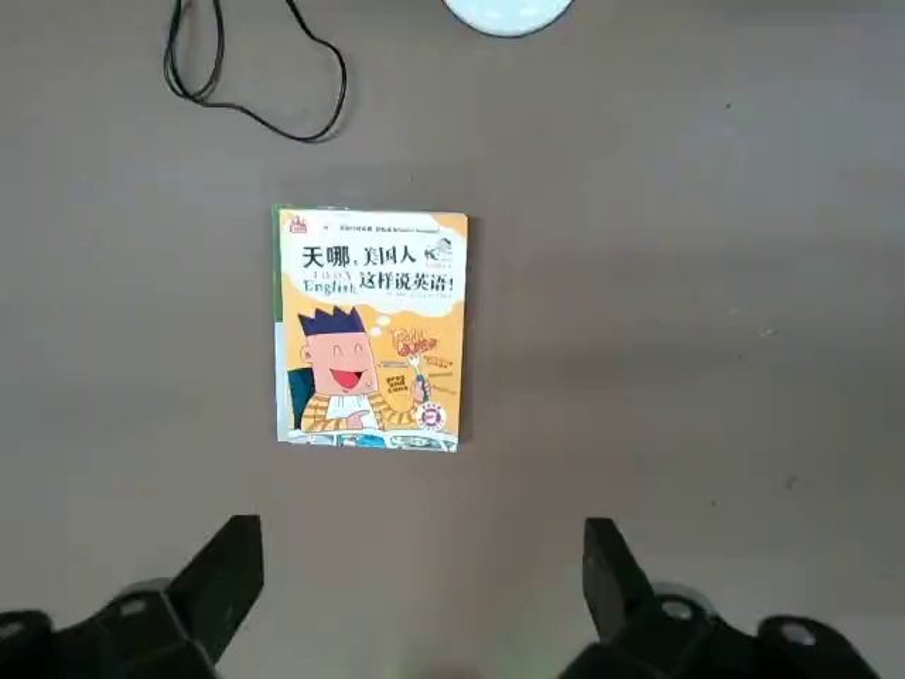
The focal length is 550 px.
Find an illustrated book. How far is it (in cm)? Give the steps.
Location: (372, 340)
Opposite edges: (363, 446), (371, 213)
Span in pixels = √((371 - 363)² + (446 - 213)²) = 233 px
True span ≈ 23.3 cm
Distance from the camera = focal length · true span / span in pixels = 550 · 23.3 / 233 = 55.0 cm
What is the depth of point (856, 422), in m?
0.58
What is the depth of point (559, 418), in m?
0.58
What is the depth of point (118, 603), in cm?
9.7
